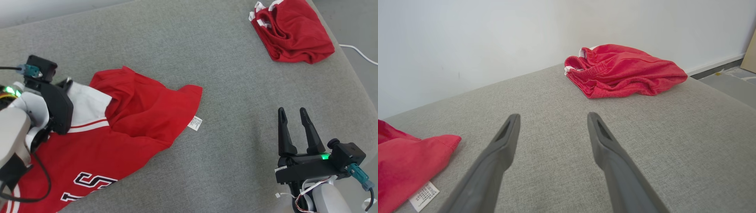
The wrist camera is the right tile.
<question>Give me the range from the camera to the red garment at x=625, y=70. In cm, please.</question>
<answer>The depth is 26.6 cm.</answer>
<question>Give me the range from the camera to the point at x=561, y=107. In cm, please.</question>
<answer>The depth is 26.3 cm.</answer>
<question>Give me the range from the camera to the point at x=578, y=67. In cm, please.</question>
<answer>The depth is 34.0 cm.</answer>
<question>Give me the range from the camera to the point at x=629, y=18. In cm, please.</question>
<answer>The depth is 58.9 cm.</answer>
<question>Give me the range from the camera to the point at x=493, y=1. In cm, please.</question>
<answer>The depth is 46.3 cm.</answer>
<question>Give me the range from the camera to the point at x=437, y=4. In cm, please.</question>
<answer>The depth is 42.7 cm.</answer>
